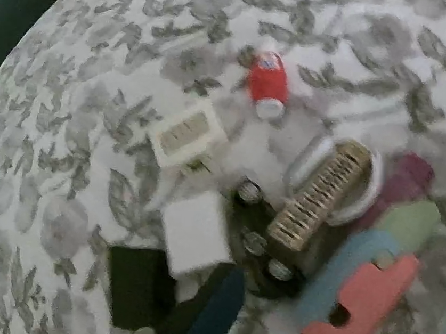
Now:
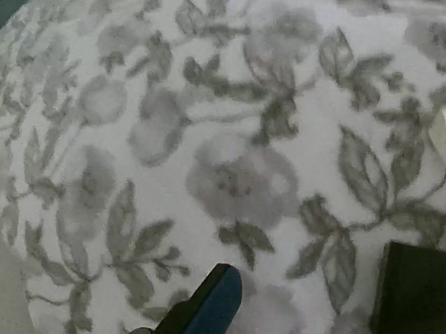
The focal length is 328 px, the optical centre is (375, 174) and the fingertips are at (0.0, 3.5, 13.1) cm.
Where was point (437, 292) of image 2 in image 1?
[139, 284]
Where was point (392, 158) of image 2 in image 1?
[140, 181]
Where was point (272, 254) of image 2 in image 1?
[76, 276]
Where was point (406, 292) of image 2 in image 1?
[121, 290]
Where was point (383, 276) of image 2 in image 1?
[111, 276]
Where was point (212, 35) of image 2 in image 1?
[52, 128]
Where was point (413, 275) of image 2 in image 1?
[124, 276]
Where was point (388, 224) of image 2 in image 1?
[137, 236]
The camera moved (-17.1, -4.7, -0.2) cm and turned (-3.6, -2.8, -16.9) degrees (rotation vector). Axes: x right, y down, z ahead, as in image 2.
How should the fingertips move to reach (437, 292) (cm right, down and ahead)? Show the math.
Same point in image 1: (139, 284)
Lens distortion: too large to triangulate
Depth by eye ≈ 15.5 cm
Right of the camera ≈ 3.1 cm
Down from the camera ≈ 5.9 cm
From the fingertips = (right, down, depth) - fingertips = (3.1, 5.9, 15.5) - (0.0, 3.5, 13.1) = (3.1, 2.4, 2.4) cm
Between the fingers? no
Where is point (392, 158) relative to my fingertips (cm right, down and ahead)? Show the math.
Same point in image 1: (140, 181)
Lens distortion: too large to triangulate
Depth by eye ≈ 20.8 cm
Right of the camera = (x - centre x) · depth / focal length = (392 - 375) · 20.8 / 328 = 1.1 cm
Down from the camera = (y - centre y) · depth / focal length = (158 - 174) · 20.8 / 328 = -1.0 cm
From the fingertips = (right, down, depth) - fingertips = (1.1, -1.0, 20.8) - (0.0, 3.5, 13.1) = (1.1, -4.5, 7.7) cm
Between the fingers? no
